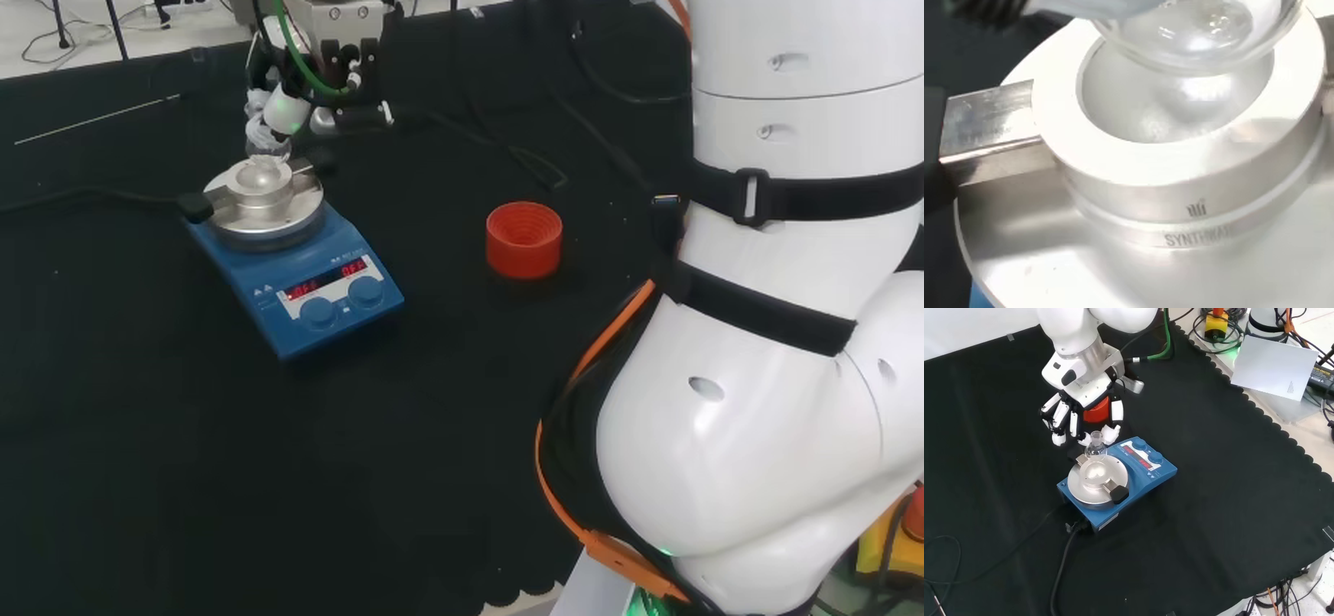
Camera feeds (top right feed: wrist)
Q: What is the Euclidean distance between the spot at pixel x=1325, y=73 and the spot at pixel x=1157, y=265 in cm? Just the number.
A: 6.5
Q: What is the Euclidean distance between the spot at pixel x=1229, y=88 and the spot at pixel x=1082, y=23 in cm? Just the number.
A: 5.0
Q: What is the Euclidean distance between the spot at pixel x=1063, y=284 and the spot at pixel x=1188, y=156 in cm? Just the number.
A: 4.9
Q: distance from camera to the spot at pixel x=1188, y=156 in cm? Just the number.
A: 18.9
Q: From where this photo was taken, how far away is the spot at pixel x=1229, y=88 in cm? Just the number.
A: 21.0
